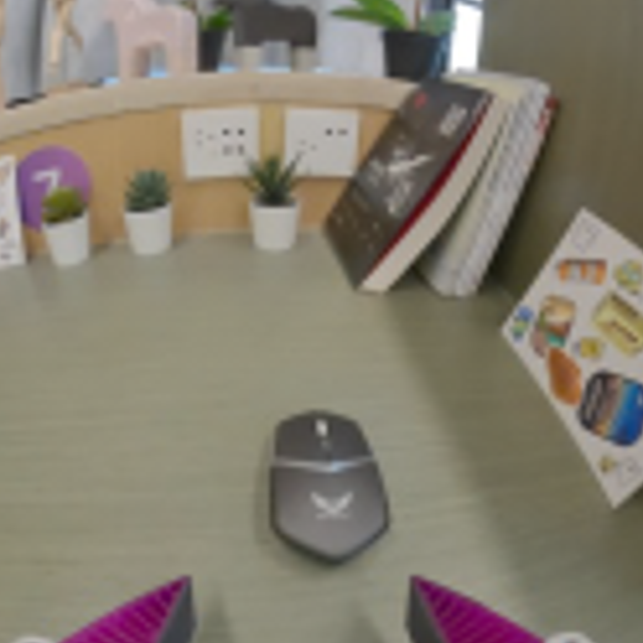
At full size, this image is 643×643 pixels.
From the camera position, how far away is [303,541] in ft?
0.665

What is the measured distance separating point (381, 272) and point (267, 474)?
252mm

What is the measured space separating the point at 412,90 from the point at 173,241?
0.353 meters

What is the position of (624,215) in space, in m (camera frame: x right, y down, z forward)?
(0.254, -0.103, 0.310)

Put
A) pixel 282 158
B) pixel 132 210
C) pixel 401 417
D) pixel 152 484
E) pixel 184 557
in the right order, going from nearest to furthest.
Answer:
pixel 184 557
pixel 152 484
pixel 401 417
pixel 132 210
pixel 282 158

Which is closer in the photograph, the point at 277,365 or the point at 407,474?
the point at 407,474

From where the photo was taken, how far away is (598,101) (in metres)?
0.312

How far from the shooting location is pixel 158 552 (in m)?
0.209

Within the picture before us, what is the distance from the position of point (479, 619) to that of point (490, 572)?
0.127m

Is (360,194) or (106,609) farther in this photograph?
(360,194)

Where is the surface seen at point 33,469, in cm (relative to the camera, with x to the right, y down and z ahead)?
(-19.0, 9.0, 24.4)

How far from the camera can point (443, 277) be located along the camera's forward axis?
0.463 m

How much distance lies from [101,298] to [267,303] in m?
0.172

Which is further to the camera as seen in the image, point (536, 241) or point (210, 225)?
point (210, 225)

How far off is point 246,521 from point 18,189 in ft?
1.686

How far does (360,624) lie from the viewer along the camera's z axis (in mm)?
185

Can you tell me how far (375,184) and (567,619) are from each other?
45.5 centimetres

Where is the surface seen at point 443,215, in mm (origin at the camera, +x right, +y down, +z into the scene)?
(117, -106, 420)

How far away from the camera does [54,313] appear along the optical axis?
403mm

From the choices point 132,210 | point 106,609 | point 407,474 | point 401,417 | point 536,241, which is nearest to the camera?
point 106,609

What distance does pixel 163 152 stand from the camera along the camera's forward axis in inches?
19.83

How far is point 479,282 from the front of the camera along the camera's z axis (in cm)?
47.5

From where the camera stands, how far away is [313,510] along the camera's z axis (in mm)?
215
